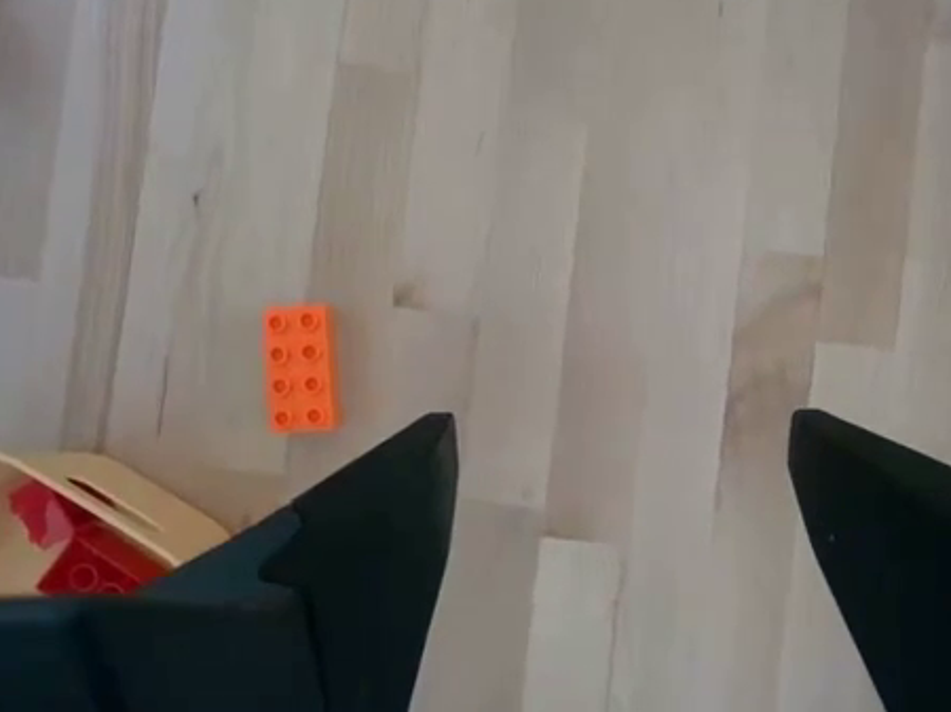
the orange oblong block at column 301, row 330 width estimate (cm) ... 3.5
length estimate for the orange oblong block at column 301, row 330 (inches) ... 2.5
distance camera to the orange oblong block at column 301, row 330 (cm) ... 35.0
